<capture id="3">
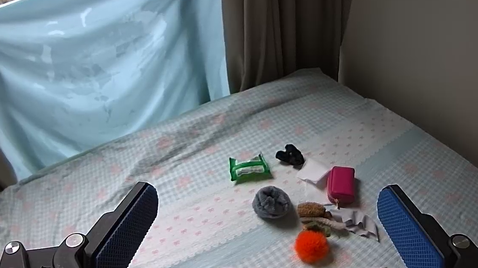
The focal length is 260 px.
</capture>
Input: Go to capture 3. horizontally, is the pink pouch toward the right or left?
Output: Right
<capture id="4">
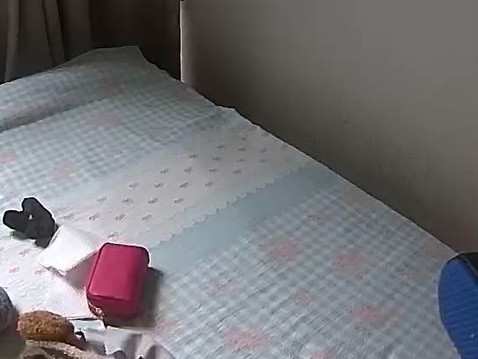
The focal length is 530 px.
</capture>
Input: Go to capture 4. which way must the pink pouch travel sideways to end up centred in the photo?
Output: Right
